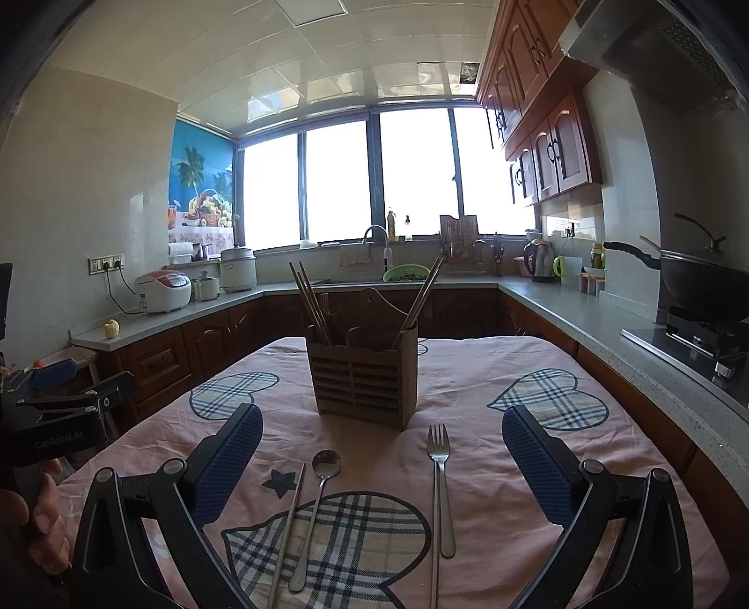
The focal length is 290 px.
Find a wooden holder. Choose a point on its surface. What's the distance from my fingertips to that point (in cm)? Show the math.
Where the fingertips would meet: pixel (381, 400), depth: about 12.9 cm
Wooden holder: pixel (357, 381), depth: about 39.2 cm
Ahead = object depth - fingertip depth = 39.2 - 12.9 = 26.3 cm
Right of the fingertips: about -3.2 cm
Down from the fingertips: about 4.7 cm
Straight-line distance = sqrt(ahead^2 + right^2 + down^2) = sqrt(26.3^2 + (-3.2)^2 + 4.7^2) = 26.9 cm
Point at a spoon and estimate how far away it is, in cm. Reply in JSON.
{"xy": [326, 464], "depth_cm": 29.6}
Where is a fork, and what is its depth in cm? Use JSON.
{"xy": [438, 449], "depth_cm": 32.9}
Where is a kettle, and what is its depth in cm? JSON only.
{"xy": [537, 254], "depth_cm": 149.5}
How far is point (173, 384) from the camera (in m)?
1.017
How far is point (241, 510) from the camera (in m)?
0.230
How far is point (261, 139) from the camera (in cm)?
217.0
